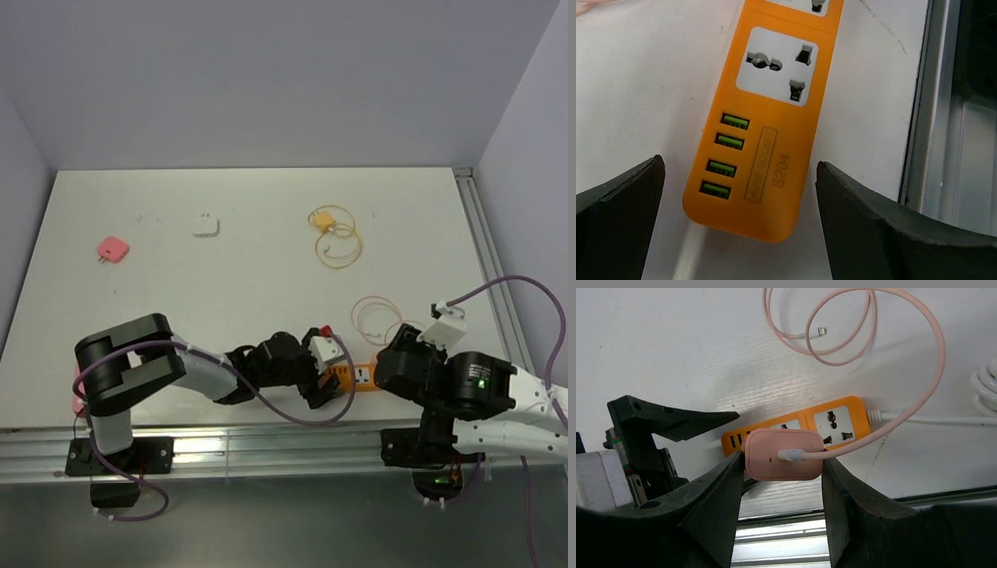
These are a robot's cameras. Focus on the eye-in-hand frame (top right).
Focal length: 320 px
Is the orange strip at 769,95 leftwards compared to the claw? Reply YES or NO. NO
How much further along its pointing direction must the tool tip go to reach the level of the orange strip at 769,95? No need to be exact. 1 inch
